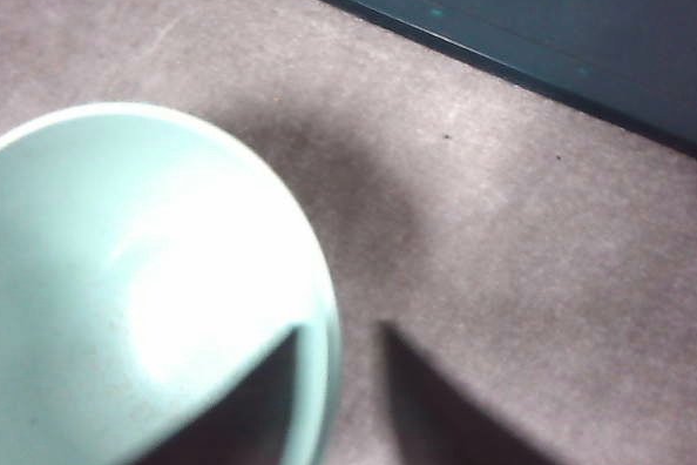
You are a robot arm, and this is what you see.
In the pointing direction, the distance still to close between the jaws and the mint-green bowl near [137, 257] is 2.1 in.
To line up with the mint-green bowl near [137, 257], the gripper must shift left.
